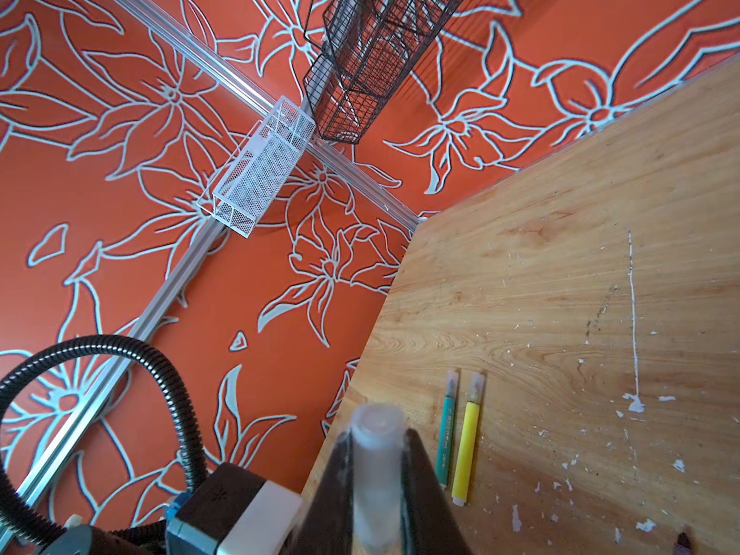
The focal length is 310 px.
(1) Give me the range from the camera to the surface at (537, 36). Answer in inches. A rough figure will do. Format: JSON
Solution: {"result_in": 16}
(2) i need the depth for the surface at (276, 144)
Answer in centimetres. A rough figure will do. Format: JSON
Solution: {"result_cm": 67}
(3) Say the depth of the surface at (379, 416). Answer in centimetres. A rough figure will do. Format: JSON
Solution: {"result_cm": 9}
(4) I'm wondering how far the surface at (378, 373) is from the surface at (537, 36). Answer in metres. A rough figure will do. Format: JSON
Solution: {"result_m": 0.58}
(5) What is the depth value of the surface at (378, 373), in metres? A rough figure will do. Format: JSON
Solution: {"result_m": 0.63}
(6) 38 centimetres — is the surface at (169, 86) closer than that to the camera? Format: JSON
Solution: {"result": false}
